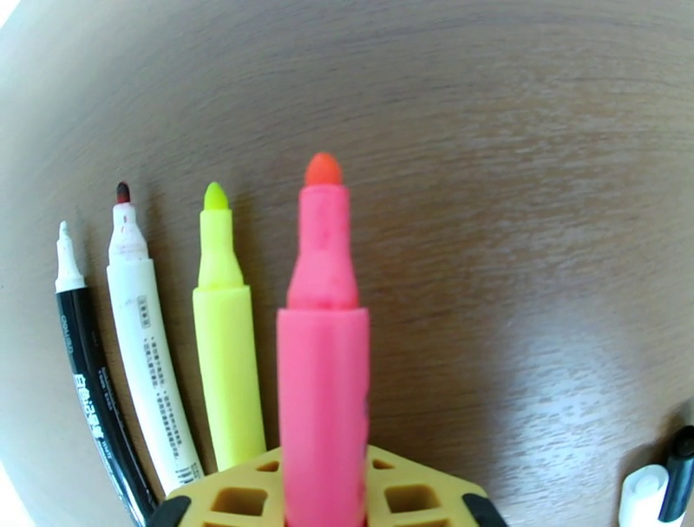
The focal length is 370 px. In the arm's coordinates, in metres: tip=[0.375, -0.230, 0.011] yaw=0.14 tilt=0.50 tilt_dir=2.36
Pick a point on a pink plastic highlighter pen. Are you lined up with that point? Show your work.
Pink plastic highlighter pen: pixel (324, 324)
Spot straight below the gripper: (341, 449)
Gap right in the picture ≈ 0.007 m (measured in the arm's xy plane; from this camera angle, the point appears left of the landing spot)
Gap up in the picture ≈ 0.045 m
Picture right, in the arm's axes = (cos(yaw), sin(yaw)) = (cos(0.14), sin(0.14)) = (0.990, 0.140)
Picture up, in the arm's axes = (-sin(yaw), cos(yaw)) = (-0.140, 0.990)
Move = gap right × picture right + gap up × picture up = 0.007 × (0.990, 0.140) + 0.045 × (-0.140, 0.990) = (0.001, 0.046) m
New position = tip + move = (0.375, -0.230) + (0.001, 0.046) = (0.376, -0.184) m
Length of the move = √(0.001² + 0.046²) = 0.046 m
Lined up (within 0.02 m)? 0.046 ≥ 0.02, so no
